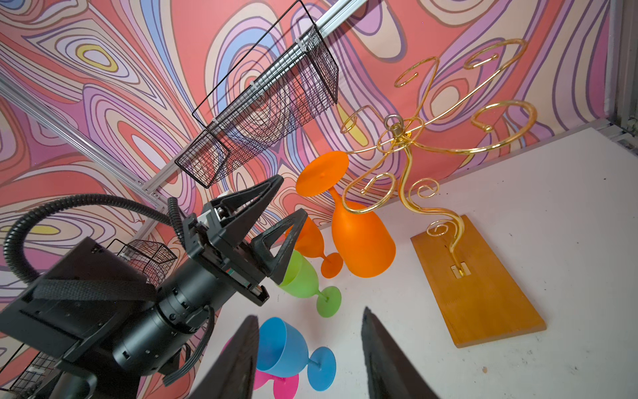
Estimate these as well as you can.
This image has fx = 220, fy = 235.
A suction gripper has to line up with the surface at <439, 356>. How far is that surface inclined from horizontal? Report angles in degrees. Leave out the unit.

0

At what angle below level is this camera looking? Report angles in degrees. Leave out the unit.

31

